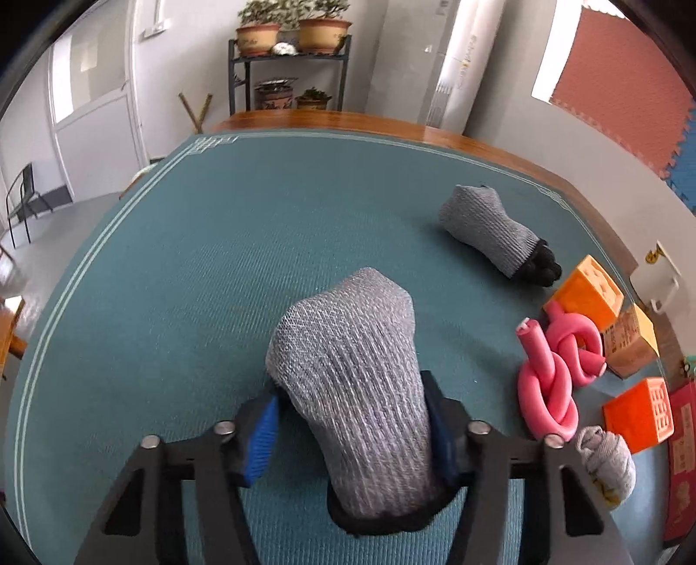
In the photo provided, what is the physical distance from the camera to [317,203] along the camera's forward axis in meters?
0.23

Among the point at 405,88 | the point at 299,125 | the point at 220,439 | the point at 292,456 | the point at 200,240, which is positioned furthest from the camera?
the point at 405,88

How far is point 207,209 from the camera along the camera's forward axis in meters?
0.21

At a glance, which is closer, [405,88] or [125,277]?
[125,277]

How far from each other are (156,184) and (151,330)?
0.23 m

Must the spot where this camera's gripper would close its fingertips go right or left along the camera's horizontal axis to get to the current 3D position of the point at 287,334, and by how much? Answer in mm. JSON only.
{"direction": "left", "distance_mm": 22}

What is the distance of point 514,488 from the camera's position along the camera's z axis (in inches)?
4.03

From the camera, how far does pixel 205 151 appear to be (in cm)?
30.4

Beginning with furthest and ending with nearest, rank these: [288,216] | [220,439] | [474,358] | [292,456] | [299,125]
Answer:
[299,125], [288,216], [474,358], [292,456], [220,439]

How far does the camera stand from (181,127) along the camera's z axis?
1.26 meters

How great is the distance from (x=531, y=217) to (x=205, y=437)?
15.96 inches

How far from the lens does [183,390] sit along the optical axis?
11.8cm

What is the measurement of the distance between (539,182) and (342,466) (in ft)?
2.02

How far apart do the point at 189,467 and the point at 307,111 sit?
0.63 m

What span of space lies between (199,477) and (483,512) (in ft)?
0.23

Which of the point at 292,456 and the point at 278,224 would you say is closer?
the point at 292,456

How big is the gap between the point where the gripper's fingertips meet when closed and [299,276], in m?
0.08

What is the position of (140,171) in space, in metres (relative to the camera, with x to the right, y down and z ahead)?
(-1.600, -1.020, 1.356)

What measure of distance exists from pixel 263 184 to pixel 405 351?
0.775 ft

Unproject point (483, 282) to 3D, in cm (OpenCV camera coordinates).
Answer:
(10.5, -1.8, 19.4)

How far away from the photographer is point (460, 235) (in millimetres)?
205

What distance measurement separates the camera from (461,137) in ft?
1.64

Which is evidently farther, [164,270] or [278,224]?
[278,224]

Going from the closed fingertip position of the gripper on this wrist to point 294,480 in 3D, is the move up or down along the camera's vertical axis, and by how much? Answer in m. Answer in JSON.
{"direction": "down", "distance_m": 0.045}

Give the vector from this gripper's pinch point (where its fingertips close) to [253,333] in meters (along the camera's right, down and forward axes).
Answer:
(-0.056, -0.019, 0.015)

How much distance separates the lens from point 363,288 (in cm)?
10.4

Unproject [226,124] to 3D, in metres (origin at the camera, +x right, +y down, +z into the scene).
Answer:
(-0.248, -0.358, 0.398)
